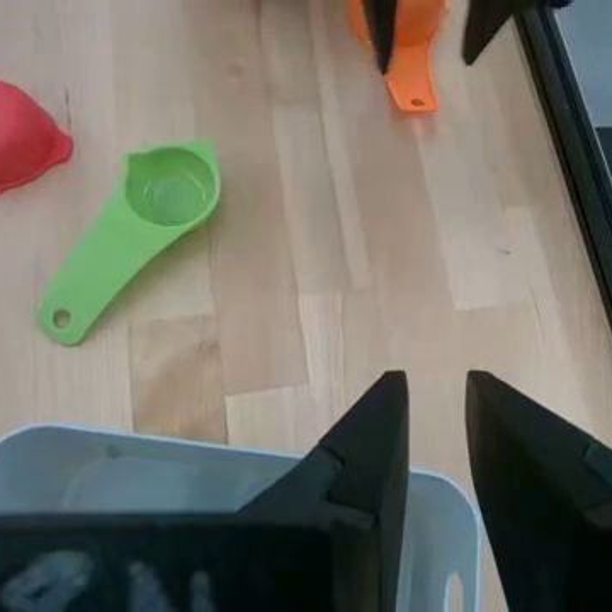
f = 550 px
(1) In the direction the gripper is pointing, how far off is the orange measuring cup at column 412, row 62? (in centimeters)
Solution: 32.2 centimeters.
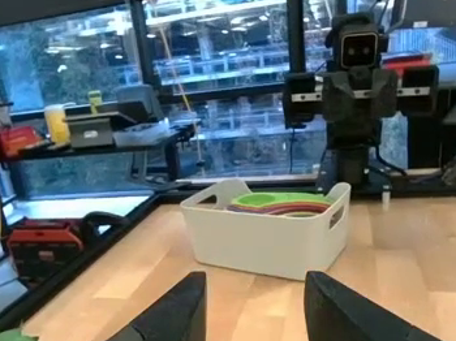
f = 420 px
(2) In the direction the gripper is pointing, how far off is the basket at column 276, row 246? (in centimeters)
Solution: 34.3 centimeters.
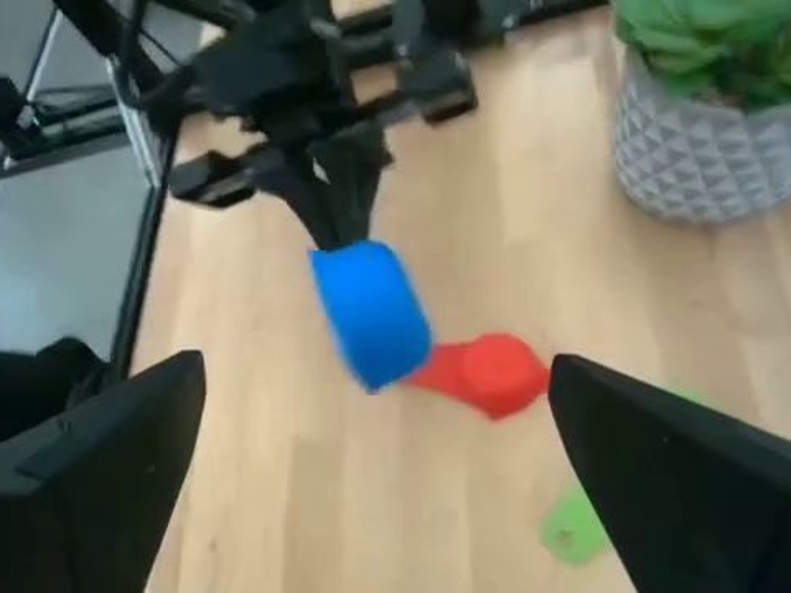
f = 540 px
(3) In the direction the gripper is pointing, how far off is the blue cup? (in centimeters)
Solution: 9.4 centimeters.
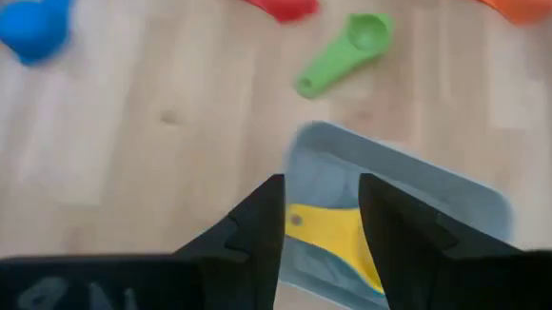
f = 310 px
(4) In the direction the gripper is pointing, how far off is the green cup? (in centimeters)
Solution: 28.1 centimeters.
